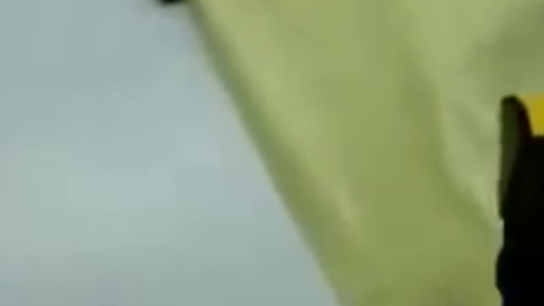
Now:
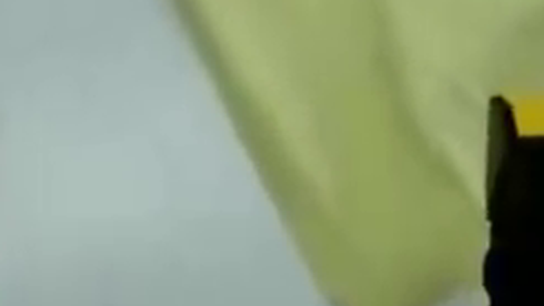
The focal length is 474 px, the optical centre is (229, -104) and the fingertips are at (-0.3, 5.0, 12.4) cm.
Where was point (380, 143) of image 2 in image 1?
[407, 181]
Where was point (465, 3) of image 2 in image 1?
[489, 39]
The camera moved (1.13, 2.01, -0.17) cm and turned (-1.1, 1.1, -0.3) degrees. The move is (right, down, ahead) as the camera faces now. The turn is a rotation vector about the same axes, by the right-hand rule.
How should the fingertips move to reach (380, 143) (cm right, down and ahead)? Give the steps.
In image 1: (407, 181)
Lens distortion: too large to triangulate
Depth by eye ~ 19.2 cm
Right of the camera ~ 7.1 cm
Down from the camera ~ 11.6 cm
From the fingertips = (right, down, depth) - fingertips = (7.1, 11.6, 19.2) - (-0.3, 5.0, 12.4) = (7.4, 6.6, 6.8) cm
Between the fingers? no
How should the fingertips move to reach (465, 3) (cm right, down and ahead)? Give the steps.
In image 1: (489, 39)
Lens distortion: too large to triangulate
Depth by eye ~ 26.4 cm
Right of the camera ~ 14.7 cm
Down from the camera ~ 6.7 cm
From the fingertips = (right, down, depth) - fingertips = (14.7, 6.7, 26.4) - (-0.3, 5.0, 12.4) = (15.0, 1.7, 14.0) cm
Between the fingers? no
